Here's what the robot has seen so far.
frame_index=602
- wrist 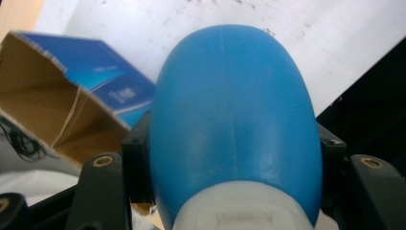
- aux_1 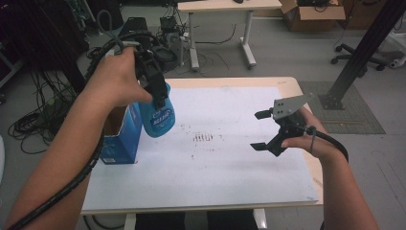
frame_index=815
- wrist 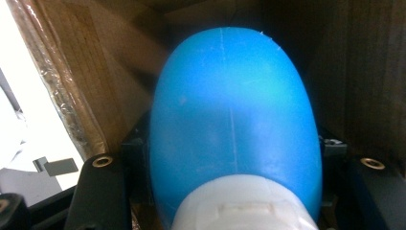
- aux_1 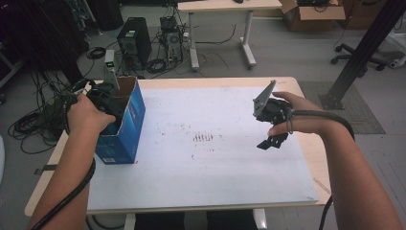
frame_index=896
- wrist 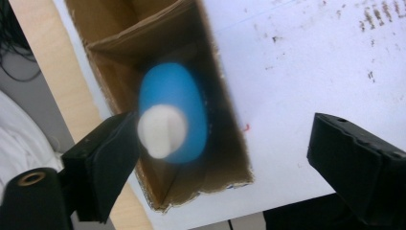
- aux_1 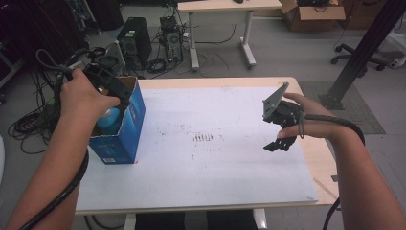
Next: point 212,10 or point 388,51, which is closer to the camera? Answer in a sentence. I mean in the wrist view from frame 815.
Point 388,51 is the nearer one.

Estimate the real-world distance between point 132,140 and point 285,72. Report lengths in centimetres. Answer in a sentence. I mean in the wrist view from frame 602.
They're about 6.3 cm apart.

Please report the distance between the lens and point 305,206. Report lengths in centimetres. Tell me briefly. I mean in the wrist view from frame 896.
Roughly 45.5 cm from the viewpoint.

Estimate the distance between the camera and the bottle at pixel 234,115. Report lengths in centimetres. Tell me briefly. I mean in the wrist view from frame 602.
Roughly 6.9 cm.

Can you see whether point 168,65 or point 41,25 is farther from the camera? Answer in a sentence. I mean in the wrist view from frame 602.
It's point 41,25.

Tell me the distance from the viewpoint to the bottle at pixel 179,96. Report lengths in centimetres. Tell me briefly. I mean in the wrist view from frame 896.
Looks like 16.3 cm.

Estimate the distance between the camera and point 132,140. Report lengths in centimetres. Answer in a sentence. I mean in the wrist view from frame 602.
Point 132,140 sits about 7.8 cm away.

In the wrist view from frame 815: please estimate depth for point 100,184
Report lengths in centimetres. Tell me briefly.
6.4 cm or so.

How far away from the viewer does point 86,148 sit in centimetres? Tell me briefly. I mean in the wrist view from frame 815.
6.5 cm, roughly.

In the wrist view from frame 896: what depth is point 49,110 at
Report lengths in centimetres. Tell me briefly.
Maybe 113.1 cm.

